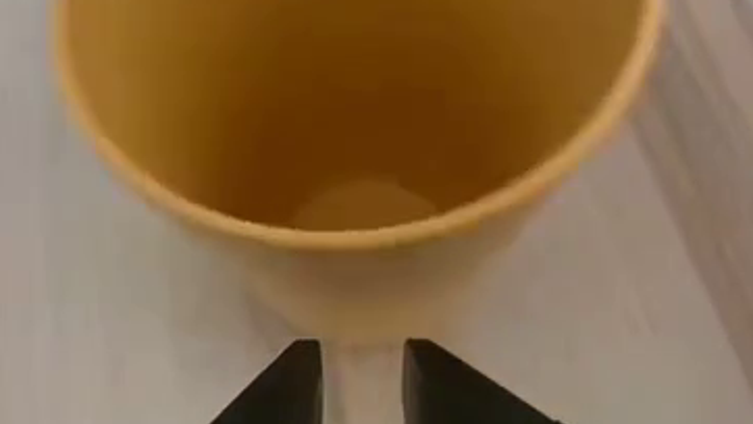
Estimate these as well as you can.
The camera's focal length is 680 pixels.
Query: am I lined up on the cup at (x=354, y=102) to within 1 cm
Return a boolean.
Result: False
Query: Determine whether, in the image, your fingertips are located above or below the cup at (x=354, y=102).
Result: Below
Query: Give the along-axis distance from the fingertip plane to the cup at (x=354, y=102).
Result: 3.0 in
